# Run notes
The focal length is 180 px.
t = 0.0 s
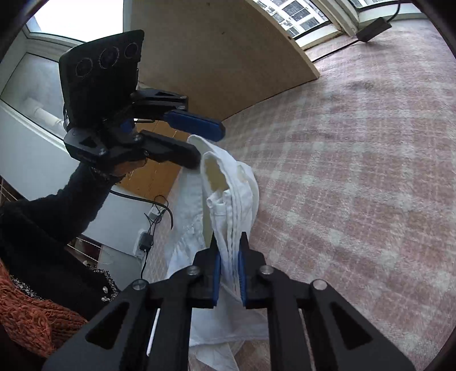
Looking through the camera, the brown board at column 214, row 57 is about 11.0 in away.
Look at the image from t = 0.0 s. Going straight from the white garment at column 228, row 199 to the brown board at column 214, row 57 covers 12.6 in.
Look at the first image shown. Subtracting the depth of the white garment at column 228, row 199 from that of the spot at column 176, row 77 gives 11.7 in.
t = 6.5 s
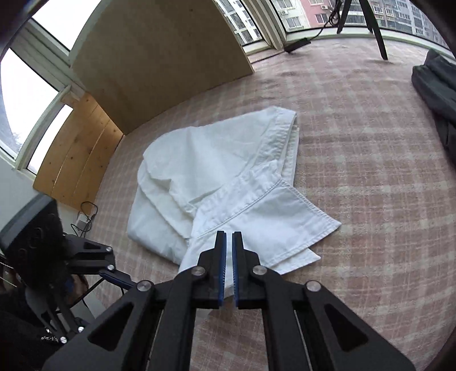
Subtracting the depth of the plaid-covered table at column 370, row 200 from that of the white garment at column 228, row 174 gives 2.5 in.
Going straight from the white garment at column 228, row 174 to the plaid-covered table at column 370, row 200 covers 5.9 in.
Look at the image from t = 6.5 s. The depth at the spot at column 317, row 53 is 10.0 in.
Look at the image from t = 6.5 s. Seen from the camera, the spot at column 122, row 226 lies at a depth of 12.4 in.
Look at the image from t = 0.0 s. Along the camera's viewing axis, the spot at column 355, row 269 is 3.3 in out.
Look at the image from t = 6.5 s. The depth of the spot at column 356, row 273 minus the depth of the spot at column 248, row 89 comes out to -7.4 in.
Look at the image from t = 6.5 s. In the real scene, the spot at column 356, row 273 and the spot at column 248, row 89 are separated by 13.0 in, point to point.
